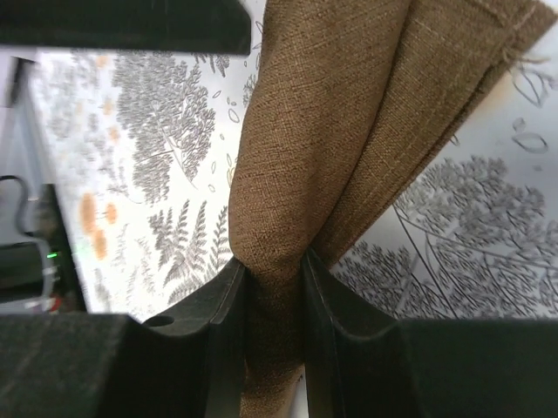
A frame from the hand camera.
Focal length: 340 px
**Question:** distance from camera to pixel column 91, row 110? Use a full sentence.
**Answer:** The camera sees pixel column 91, row 110 at a depth of 12.7 inches.

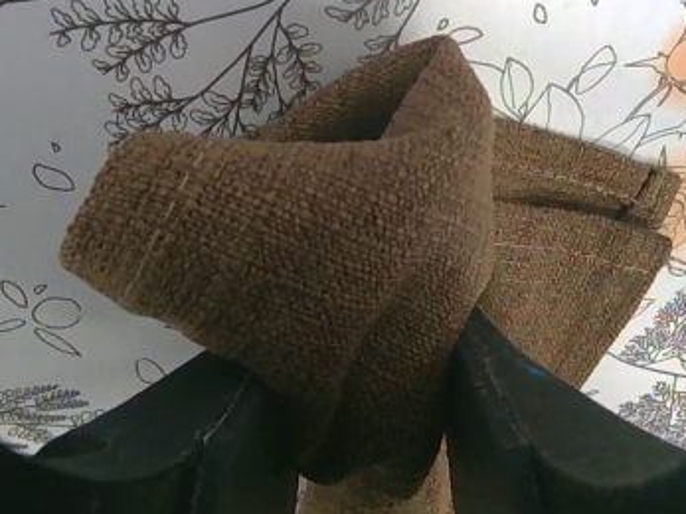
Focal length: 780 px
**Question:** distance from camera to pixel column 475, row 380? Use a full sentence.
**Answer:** The camera sees pixel column 475, row 380 at a depth of 3.8 inches.

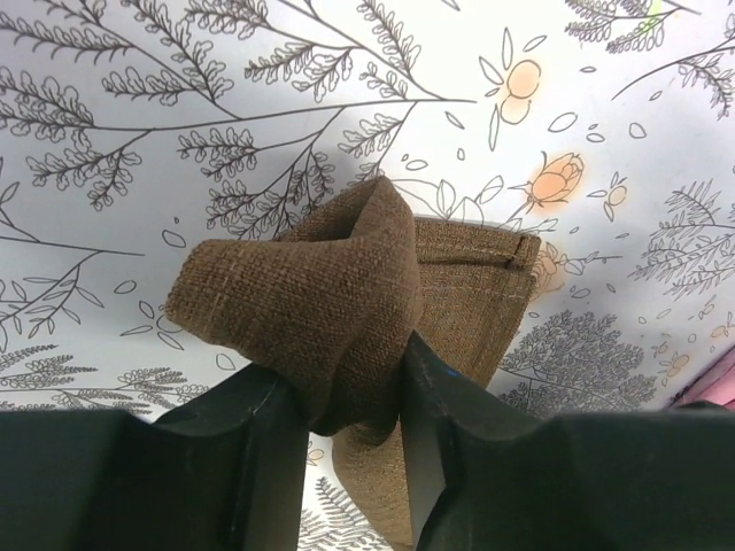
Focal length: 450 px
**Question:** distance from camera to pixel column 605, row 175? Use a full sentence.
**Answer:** The camera sees pixel column 605, row 175 at a depth of 6.1 inches.

